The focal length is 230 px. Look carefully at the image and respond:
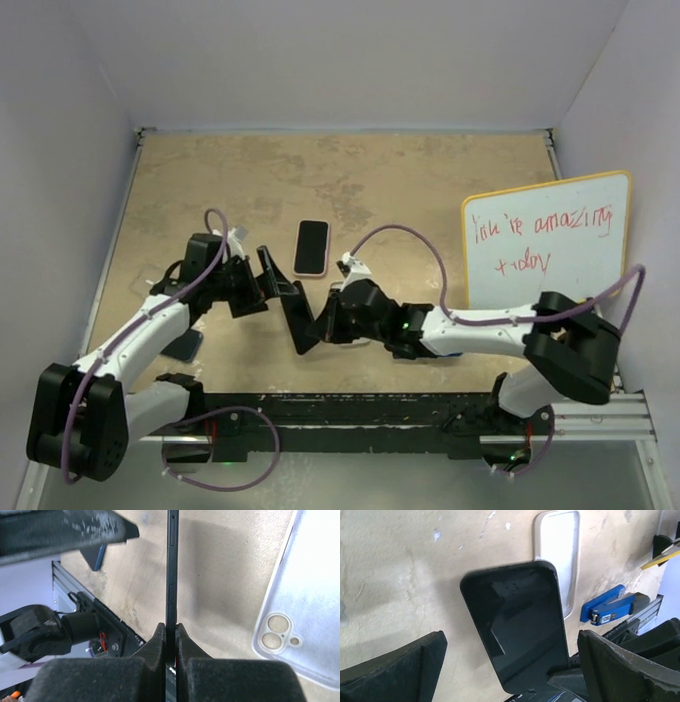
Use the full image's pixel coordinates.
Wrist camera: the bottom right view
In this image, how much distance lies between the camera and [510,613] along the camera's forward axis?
174 mm

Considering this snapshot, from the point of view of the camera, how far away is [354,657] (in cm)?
16.8

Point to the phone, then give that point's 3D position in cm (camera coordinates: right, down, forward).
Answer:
[519,610], at (0.7, 0.3, 17.1)

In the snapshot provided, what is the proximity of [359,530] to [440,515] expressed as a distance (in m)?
0.053

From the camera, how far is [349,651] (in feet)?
0.541

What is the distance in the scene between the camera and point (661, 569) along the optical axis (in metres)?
0.631

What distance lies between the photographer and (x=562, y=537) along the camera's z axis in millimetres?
273

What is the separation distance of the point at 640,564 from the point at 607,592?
15.3cm

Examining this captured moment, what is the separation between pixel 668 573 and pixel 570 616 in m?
0.519

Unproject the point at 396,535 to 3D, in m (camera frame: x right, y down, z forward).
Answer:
(-0.077, -0.048, 0.156)

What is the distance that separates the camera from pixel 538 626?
180 mm

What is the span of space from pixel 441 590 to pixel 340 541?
0.245 feet

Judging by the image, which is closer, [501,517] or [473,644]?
[501,517]

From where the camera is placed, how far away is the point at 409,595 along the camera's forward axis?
178mm

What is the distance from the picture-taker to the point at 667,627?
0.188m

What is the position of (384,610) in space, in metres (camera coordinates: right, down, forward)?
(-0.091, 0.003, 0.169)

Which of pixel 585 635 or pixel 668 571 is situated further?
pixel 668 571

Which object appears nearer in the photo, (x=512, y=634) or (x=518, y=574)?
(x=518, y=574)
